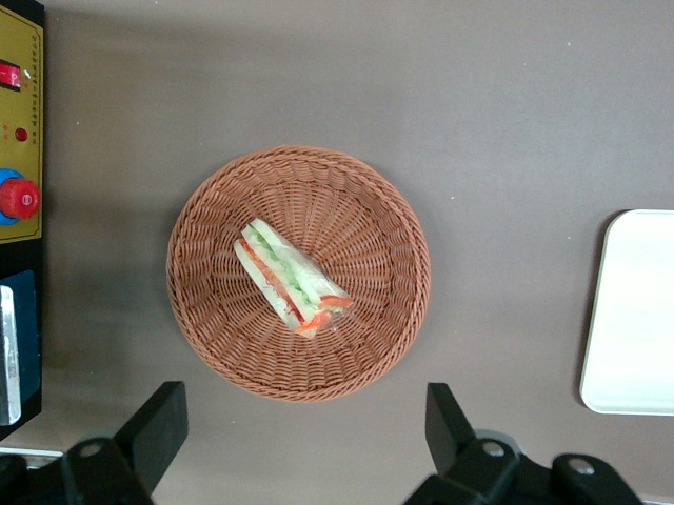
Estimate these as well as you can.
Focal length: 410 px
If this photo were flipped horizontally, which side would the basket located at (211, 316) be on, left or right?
right
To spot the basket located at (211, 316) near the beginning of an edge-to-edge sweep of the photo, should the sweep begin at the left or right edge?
left
